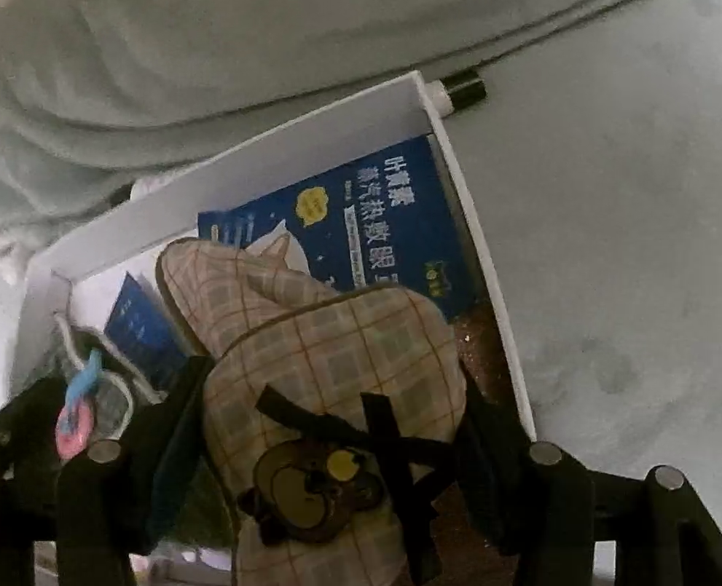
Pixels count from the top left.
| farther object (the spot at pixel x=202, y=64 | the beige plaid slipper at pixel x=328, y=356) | The spot at pixel x=202, y=64 |
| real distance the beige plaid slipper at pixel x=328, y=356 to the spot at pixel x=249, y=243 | 5.0 inches |
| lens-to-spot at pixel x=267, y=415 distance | 3.6 inches |
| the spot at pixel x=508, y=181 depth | 7.1 inches |
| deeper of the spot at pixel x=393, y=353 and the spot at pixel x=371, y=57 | The spot at pixel x=371, y=57 |
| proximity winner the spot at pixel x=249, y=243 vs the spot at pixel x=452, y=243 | The spot at pixel x=452, y=243 |
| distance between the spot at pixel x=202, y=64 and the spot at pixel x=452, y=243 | 6.4 inches |
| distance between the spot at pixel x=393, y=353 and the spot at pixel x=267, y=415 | 1.2 inches |
